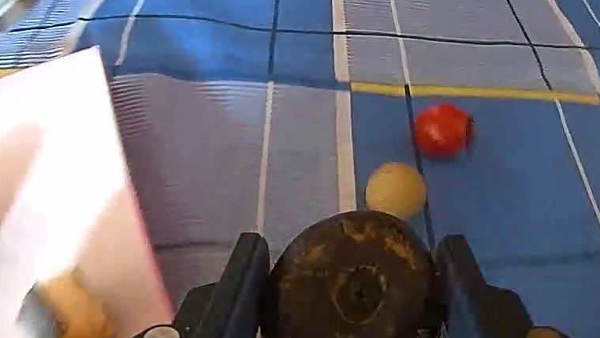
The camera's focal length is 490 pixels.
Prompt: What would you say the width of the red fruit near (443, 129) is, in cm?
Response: I'd put it at 3.1 cm.

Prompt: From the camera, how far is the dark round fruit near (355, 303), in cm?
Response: The depth is 10.0 cm.

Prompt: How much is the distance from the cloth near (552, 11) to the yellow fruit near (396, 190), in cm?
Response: It's about 22.8 cm.

